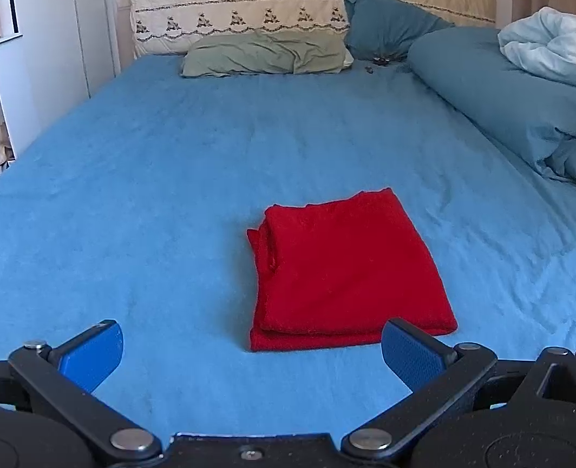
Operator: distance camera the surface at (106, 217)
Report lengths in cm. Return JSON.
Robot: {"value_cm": 59.9}
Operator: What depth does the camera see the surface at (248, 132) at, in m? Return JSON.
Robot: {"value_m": 0.890}
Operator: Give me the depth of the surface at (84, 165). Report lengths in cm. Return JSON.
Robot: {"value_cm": 75.6}
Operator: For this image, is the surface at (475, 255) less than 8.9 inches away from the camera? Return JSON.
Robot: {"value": false}
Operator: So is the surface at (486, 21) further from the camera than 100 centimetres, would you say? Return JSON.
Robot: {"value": true}
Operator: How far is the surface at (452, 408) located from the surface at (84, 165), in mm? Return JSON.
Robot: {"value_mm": 840}
